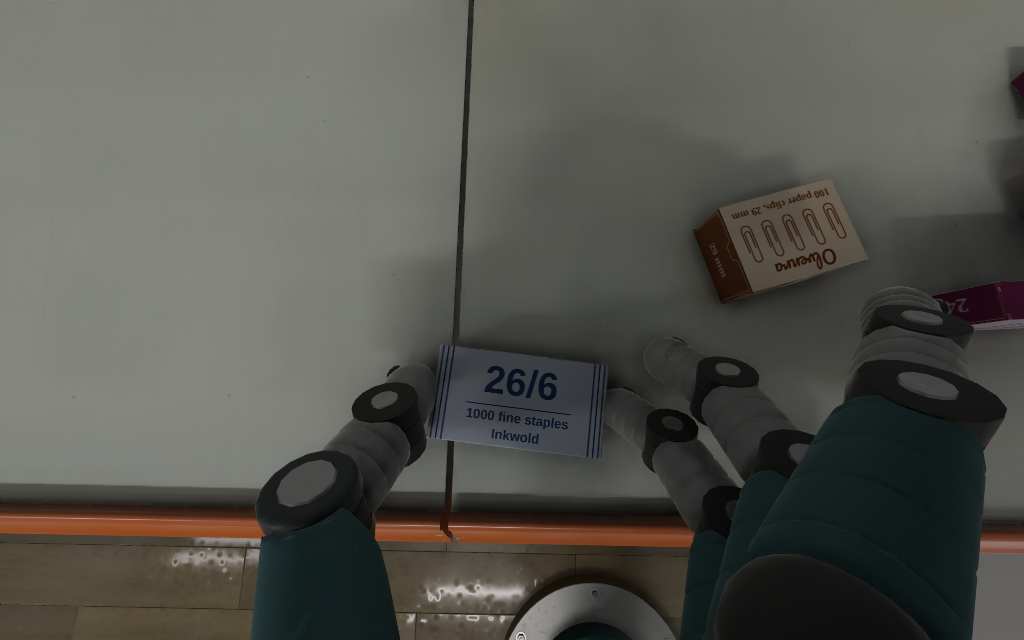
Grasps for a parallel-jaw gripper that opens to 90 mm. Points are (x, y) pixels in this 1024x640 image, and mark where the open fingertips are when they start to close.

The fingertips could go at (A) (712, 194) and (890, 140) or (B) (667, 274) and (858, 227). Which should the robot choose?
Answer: B

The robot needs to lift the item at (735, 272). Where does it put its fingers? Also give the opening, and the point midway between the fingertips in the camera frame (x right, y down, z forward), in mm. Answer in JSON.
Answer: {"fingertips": [[738, 188], [790, 311]], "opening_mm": 59, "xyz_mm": [110, -31, 166]}

